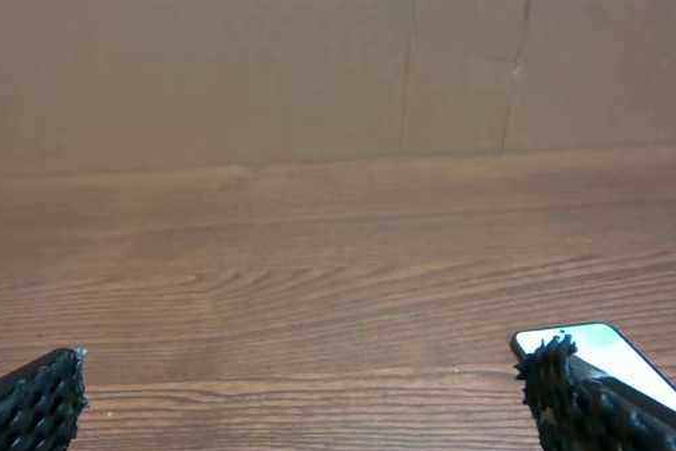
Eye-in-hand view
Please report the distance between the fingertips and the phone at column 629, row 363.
Something like 29.7 cm.

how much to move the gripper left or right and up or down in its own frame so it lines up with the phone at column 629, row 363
It's 22.1 cm right and 13.7 cm down in the gripper's frame.

